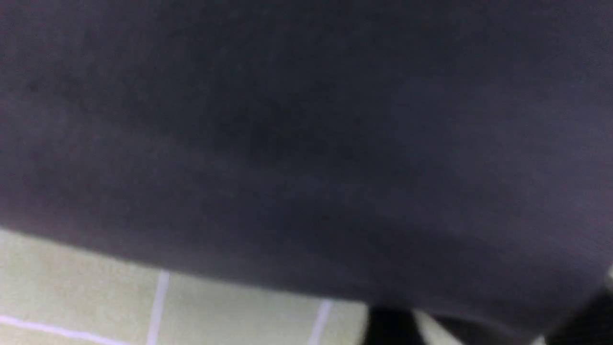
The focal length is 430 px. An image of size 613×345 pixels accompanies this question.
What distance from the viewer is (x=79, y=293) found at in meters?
0.125

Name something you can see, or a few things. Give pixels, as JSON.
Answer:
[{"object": "dark cloth", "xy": [307, 144]}]

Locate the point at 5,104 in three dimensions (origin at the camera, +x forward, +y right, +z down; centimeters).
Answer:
(10.3, -7.4, -1.8)

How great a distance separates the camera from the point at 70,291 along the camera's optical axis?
0.410 feet

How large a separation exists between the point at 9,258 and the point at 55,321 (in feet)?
0.076

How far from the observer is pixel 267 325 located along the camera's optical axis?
0.129 m

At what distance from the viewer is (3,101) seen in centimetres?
10.3

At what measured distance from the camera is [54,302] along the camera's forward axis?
0.415 ft

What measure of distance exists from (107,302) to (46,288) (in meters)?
0.018

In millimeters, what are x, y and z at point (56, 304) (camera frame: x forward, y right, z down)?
(127, -75, 36)

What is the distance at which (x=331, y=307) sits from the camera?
0.413 feet

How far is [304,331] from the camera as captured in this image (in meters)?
0.129

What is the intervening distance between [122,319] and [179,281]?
0.075ft

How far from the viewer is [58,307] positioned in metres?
0.127

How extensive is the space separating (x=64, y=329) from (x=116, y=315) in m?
0.018
